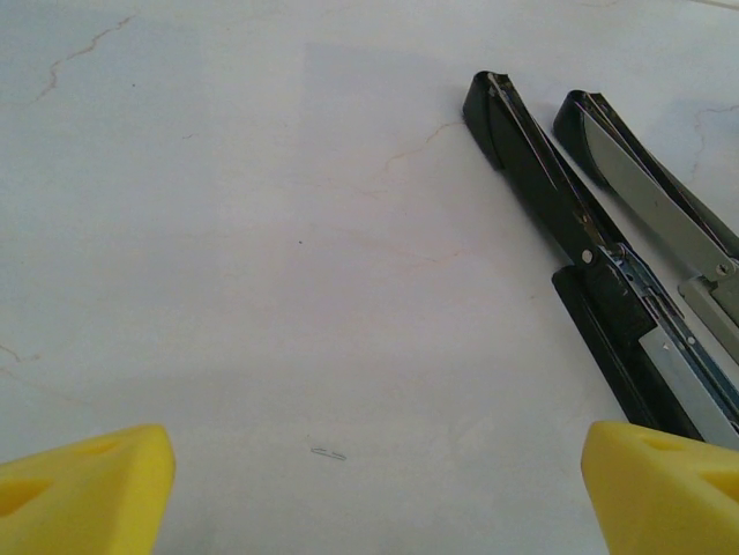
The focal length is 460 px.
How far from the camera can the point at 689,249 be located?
0.776 ft

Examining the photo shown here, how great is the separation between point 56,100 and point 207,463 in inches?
7.96

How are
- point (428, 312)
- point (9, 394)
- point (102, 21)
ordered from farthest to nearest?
point (102, 21)
point (428, 312)
point (9, 394)

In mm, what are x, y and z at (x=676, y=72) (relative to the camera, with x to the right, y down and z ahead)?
(274, -183, 403)

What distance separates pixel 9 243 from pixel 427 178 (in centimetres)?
19.5

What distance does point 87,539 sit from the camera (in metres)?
0.069

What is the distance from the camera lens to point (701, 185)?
30.6 cm

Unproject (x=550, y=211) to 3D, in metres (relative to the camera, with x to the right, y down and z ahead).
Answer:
(0.093, -0.034, 0.233)

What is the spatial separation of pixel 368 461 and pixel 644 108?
35.0 cm

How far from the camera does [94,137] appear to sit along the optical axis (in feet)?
0.724

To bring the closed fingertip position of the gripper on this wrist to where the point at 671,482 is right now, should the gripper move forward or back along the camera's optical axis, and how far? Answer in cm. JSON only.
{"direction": "back", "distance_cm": 2.6}

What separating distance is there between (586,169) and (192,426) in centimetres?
26.6

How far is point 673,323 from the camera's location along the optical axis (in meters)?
0.188

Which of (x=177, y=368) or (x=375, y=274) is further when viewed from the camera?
(x=375, y=274)

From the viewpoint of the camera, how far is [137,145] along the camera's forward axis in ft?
0.734

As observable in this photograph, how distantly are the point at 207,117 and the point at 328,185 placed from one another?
0.257 ft

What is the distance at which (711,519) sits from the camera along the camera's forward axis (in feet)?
0.197

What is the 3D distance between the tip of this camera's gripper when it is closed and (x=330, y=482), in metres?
0.072

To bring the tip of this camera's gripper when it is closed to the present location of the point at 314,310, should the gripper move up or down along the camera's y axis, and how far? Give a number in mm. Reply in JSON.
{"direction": "up", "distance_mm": 21}

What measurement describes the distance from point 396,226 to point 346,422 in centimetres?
10.2

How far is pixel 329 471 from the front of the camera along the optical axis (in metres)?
0.156

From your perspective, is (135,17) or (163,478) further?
(135,17)

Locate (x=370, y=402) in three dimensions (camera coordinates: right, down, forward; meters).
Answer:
(0.000, 0.048, 0.173)

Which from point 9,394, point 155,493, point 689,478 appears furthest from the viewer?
point 9,394

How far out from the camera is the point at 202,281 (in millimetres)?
188

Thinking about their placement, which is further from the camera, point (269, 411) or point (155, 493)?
point (269, 411)

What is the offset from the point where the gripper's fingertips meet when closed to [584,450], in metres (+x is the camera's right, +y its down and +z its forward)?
(0.043, 0.001, 0.001)
